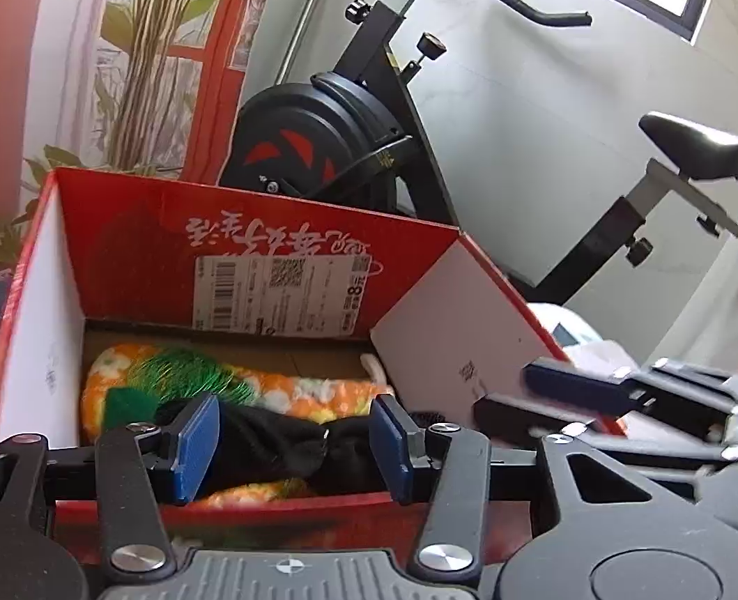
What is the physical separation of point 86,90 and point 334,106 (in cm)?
56.5

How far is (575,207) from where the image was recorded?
1113 millimetres

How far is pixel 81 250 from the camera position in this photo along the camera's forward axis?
304mm

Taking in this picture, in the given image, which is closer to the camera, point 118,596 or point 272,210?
point 118,596

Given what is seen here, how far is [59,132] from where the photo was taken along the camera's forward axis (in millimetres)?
582

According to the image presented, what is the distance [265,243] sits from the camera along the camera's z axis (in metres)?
0.35

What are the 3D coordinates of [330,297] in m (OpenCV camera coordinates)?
(-0.030, -0.002, 0.402)

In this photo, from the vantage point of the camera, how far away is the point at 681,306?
1.05 meters

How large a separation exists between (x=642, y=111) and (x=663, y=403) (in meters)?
1.00

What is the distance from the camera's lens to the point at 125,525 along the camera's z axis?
63 mm

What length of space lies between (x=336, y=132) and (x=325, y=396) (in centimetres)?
82.3

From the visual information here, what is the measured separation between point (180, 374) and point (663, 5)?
1364 mm

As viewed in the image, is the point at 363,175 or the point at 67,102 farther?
the point at 363,175

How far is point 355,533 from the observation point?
17.5cm

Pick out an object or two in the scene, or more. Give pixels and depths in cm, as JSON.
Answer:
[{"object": "green tinsel tuft", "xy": [189, 371], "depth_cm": 30.9}, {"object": "red cardboard box", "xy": [272, 235], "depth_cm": 35.2}, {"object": "exercise bike", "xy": [371, 124], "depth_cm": 101.3}]

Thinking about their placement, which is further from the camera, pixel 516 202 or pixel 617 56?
pixel 516 202

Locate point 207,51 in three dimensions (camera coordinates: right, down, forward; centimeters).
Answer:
(-24.1, -38.6, 71.0)

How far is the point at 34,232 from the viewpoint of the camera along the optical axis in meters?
0.22
